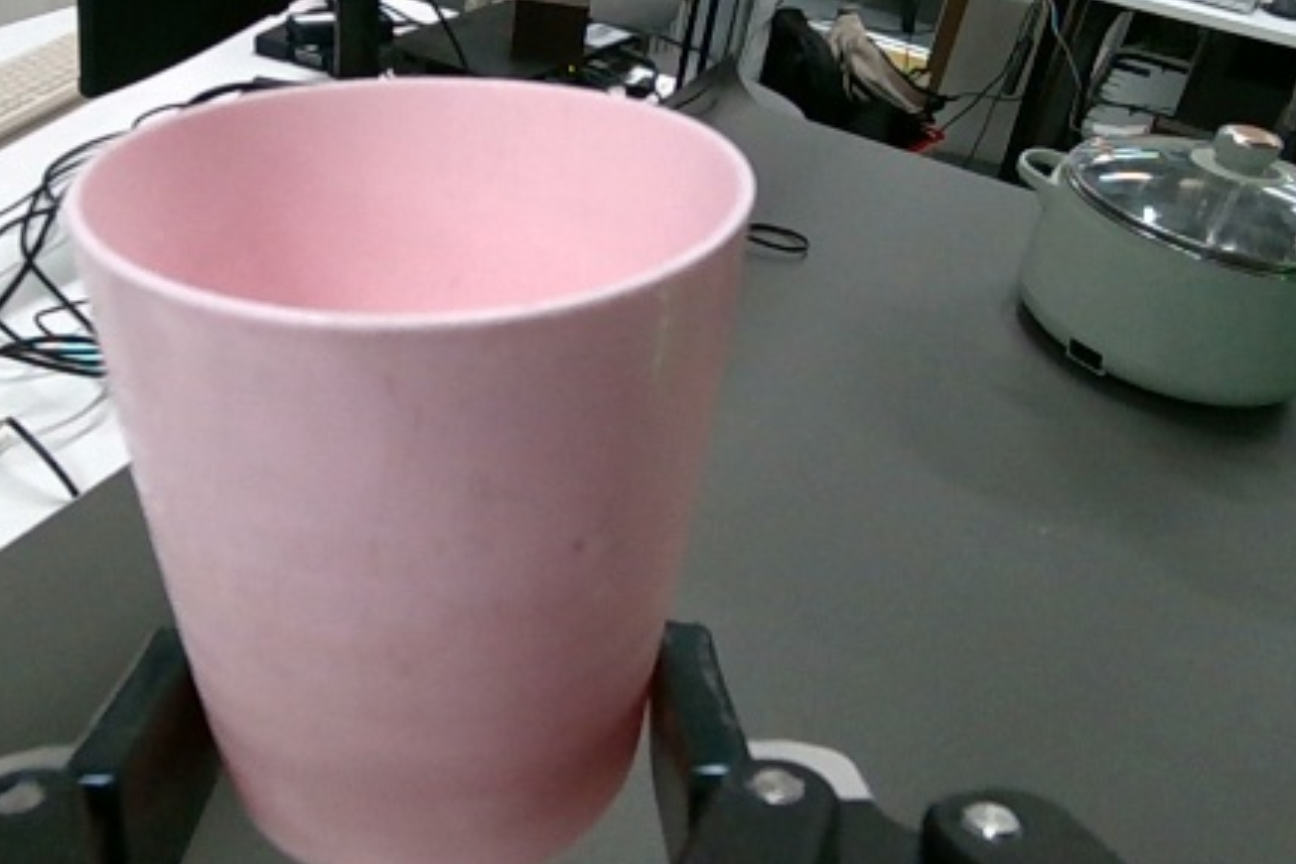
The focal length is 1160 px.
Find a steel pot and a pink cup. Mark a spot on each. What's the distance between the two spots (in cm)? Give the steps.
Steel pot: at (1196, 269), depth ≈ 84.0 cm
Pink cup: at (382, 379), depth ≈ 8.7 cm
Offset in the image plane ≈ 51.5 cm
Depth offset = 84.0 − 8.7 = 75.3 cm
Distance = √(offset in the image plane² + depth offset²) = √(51.5² + 75.3²) = 91.2 cm
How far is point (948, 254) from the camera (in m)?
1.082
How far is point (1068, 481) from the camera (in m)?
0.814
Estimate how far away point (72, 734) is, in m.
0.569
